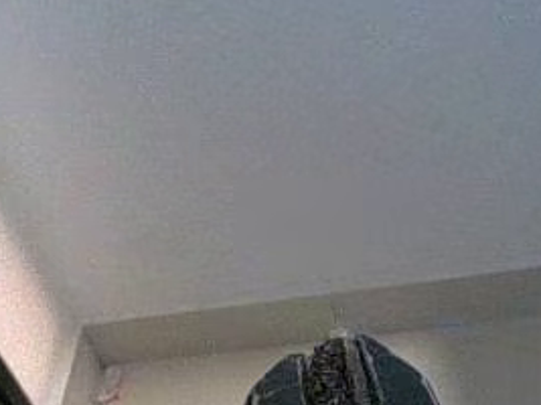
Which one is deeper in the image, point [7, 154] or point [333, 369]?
point [7, 154]

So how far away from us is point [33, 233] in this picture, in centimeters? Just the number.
100.7

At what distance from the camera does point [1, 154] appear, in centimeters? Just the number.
94.6

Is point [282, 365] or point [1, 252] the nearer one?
point [282, 365]

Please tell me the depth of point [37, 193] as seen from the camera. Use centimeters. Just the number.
97.7

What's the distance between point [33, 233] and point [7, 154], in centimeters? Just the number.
11.2

